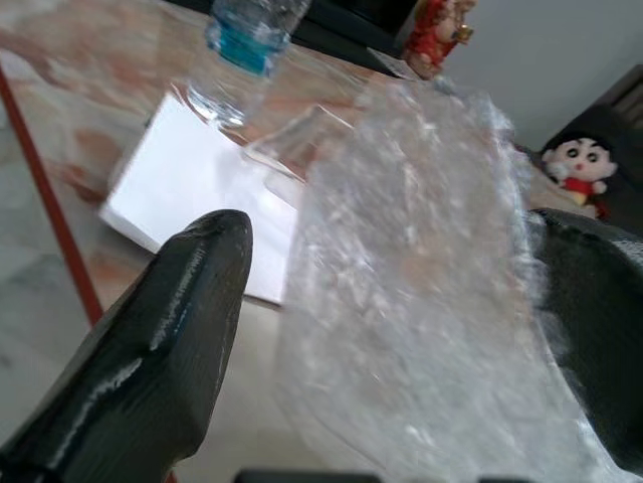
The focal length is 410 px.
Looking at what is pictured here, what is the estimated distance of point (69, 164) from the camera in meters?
0.190

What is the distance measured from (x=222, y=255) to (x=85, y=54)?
0.264 metres

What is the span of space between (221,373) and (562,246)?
75mm

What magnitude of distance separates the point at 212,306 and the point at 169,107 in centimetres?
19.7

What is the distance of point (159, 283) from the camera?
0.208ft

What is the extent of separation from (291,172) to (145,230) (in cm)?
11.9

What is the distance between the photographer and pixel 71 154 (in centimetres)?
19.5

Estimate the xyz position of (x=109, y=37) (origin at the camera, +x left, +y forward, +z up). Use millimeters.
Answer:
(157, 297, 146)

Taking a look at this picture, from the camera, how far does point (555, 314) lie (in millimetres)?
88

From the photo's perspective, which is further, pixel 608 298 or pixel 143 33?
pixel 143 33

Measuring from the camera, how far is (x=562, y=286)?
85mm

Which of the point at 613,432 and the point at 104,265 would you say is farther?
the point at 104,265

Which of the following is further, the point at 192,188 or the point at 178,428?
the point at 192,188

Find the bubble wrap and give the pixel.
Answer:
[422,252]

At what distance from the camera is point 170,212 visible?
7.32 inches

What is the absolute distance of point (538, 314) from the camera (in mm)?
94

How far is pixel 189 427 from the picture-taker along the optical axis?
66 millimetres

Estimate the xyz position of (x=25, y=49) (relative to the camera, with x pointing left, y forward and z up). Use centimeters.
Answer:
(17.2, 23.3, 10.8)
